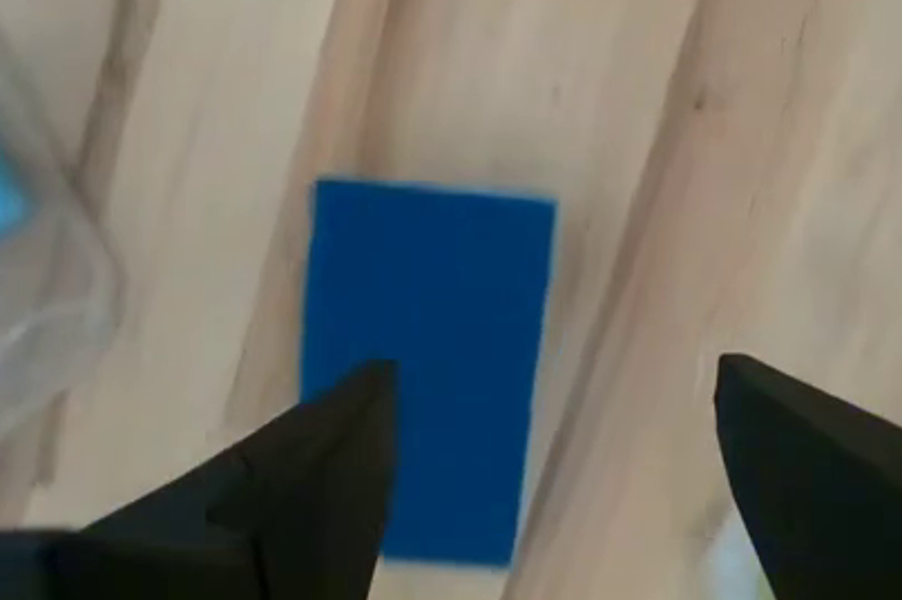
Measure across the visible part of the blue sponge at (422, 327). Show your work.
True span: about 10.2 cm
Edge pixels: (401, 559), (436, 188)
Span in the image = sqrt((436 - 401)^2 + (559 - 188)^2) = 373 px
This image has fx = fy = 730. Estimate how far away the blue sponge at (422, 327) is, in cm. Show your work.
Distance from the camera = focal length * true span / span in the image = 730 * 10.2 / 373 = 20.0 cm
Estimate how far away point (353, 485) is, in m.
0.083
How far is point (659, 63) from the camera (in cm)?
19.8
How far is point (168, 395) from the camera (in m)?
0.200
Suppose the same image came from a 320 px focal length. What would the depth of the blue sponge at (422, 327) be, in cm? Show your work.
Distance from the camera = focal length * true span / span in the image = 320 * 10.2 / 373 = 8.8 cm
